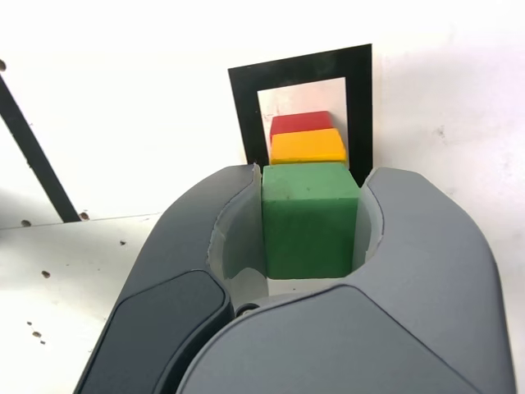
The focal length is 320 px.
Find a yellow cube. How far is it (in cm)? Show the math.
Location: (316, 145)
Edge pixels: (271, 147), (343, 145)
Span in pixels = √((343 - 271)² + (147 - 145)²) = 72 px
Real span ≈ 4.0 cm
Depth = focal length · real span / span in pixels = 320 · 4.0 / 72 = 17.8 cm
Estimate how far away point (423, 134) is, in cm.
23.4
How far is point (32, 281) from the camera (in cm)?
35.3
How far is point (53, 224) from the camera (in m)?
0.308
